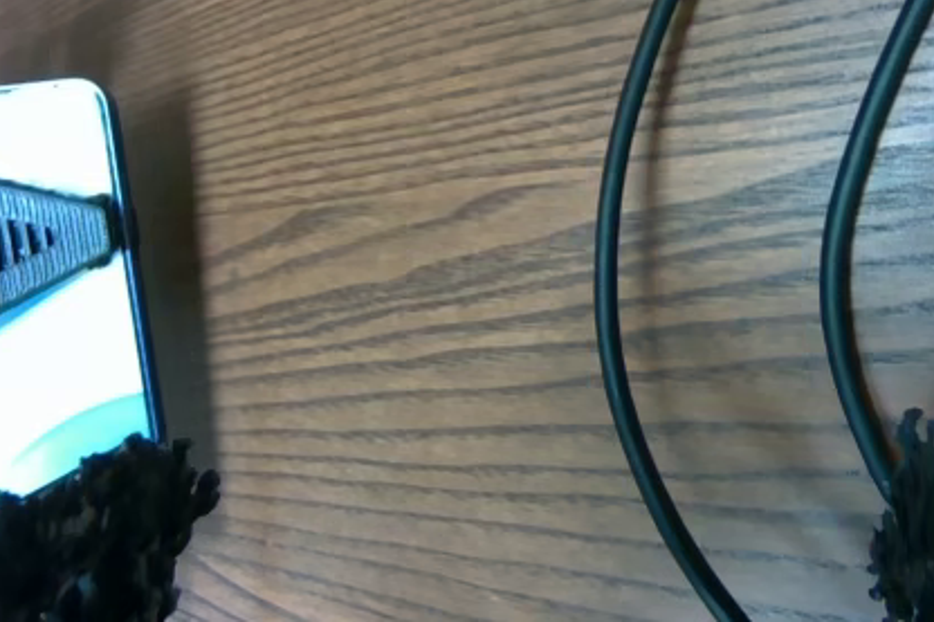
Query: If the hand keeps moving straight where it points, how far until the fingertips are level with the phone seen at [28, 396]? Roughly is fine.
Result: It's 0.12 m.
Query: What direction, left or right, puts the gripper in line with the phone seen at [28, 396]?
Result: The answer is left.
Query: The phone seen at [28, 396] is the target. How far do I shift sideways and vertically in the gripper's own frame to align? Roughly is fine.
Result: It's 0.17 m to the left and 0.08 m down in the gripper's frame.
